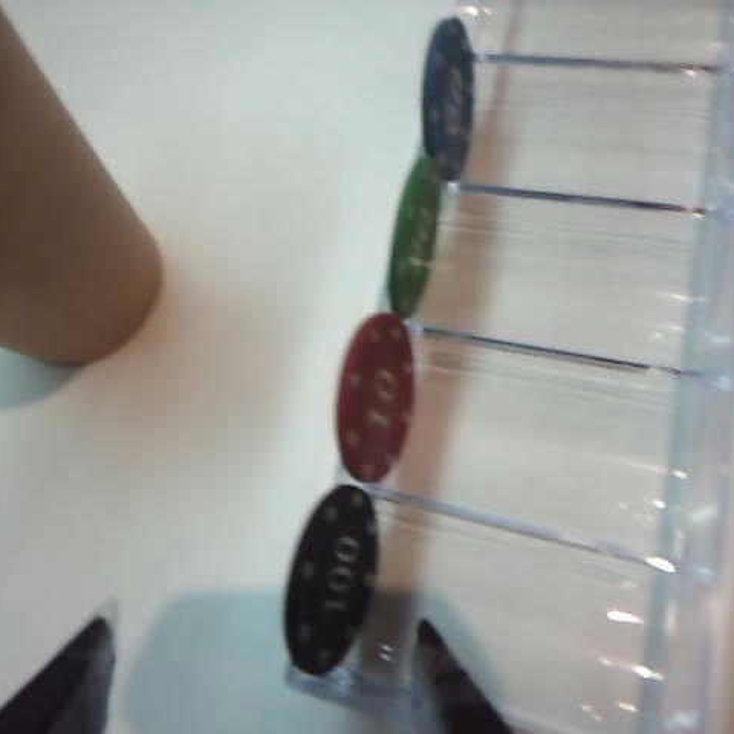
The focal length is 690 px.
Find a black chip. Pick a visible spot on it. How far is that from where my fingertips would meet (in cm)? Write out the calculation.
Where the fingertips would meet: at (258, 647), depth ≈ 9.5 cm
Black chip: at (335, 561), depth ≈ 14.1 cm
Ahead = object depth − fingertip depth = 14.1 − 9.5 = 4.6 cm
Right of the fingertips ≈ 1.1 cm
Down from the fingertips ≈ 0.1 cm
Distance = √(ahead² + right² + down²) = √(4.6² + 1.1² + 0.1²) = 4.7 cm
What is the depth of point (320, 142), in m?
0.21
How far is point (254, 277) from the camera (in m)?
0.20
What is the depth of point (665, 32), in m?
0.19
